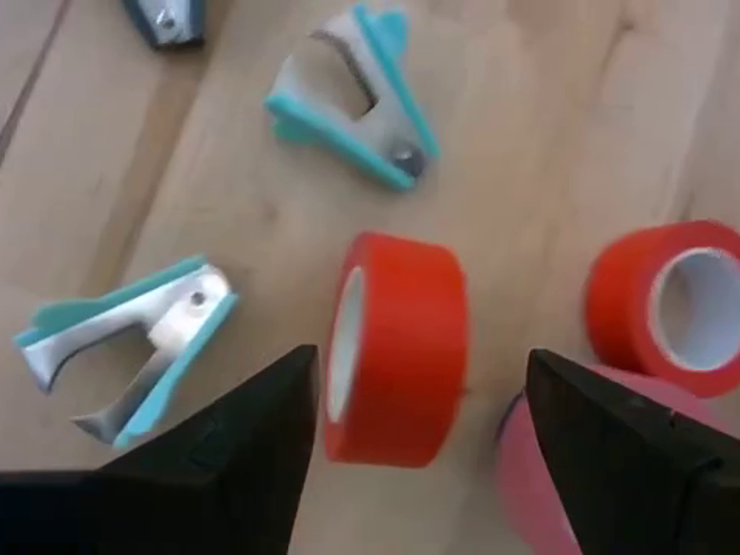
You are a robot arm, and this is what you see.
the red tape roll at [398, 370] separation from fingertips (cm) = 0.7
